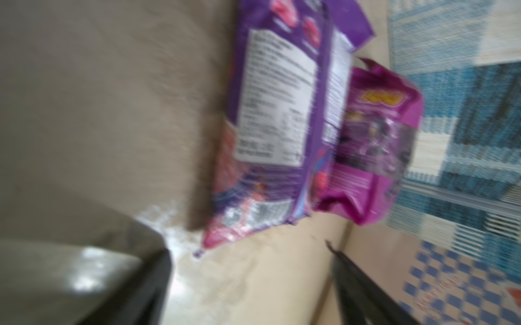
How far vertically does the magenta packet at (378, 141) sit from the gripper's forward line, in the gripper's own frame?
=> 2.5 centimetres up
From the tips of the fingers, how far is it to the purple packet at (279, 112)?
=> 7.3 centimetres
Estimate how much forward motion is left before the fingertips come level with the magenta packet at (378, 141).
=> 9.3 centimetres
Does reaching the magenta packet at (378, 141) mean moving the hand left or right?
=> right
